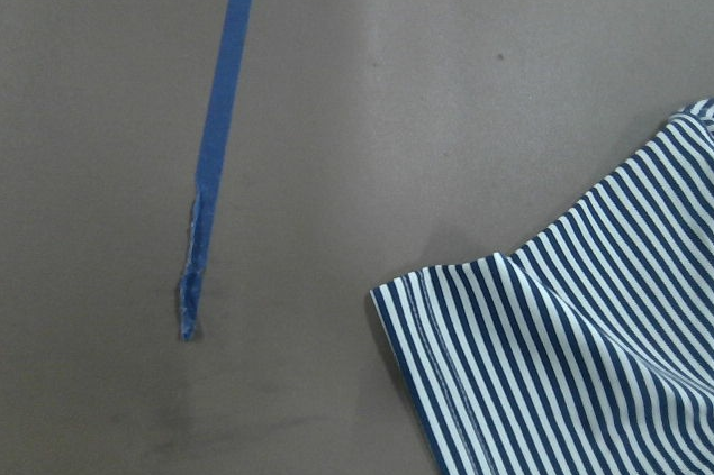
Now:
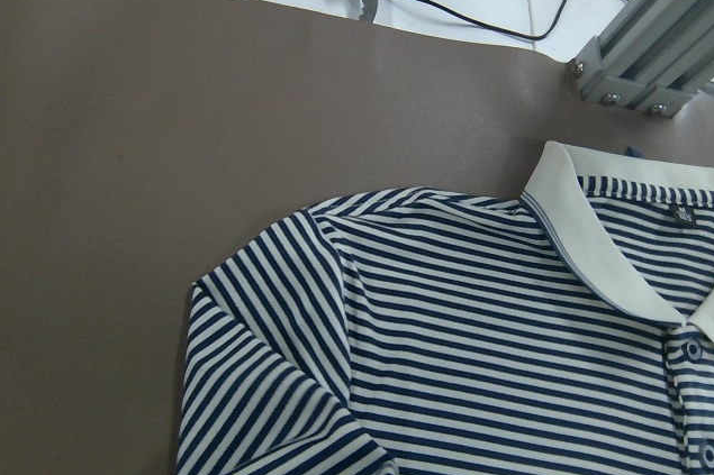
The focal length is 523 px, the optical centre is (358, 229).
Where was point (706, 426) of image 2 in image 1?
out of view
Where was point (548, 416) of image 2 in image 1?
out of view
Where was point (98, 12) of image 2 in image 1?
out of view
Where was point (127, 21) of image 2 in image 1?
out of view
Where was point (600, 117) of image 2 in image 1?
out of view
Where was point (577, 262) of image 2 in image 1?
out of view
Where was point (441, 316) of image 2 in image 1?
out of view
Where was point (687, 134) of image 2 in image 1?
out of view
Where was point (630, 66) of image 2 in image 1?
out of view
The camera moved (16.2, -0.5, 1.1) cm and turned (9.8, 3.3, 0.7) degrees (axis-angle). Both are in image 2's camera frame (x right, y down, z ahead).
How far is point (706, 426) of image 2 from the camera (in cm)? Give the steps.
Match in image 1: out of view, so can't triangulate
Depth by eye ~ 24.8 cm
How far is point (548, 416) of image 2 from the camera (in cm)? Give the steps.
Match in image 1: out of view, so can't triangulate
Depth by eye ~ 23.9 cm
